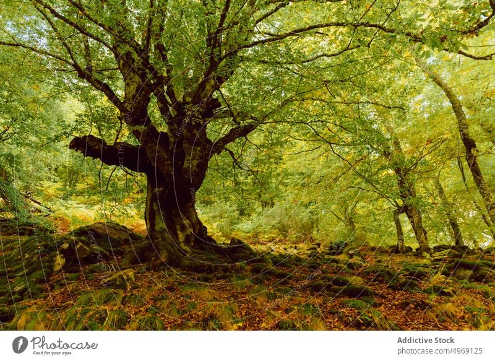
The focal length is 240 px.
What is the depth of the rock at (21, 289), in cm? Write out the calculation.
Opposite edges: (13, 293), (28, 284)
Actual size ≈ 32.6 cm
Size in the image = √((28 - 13)² + (293 - 284)²) = 17 px
Depth = focal length × actual size / size in the image = 240 × 32.6 / 17 = 460.2 cm
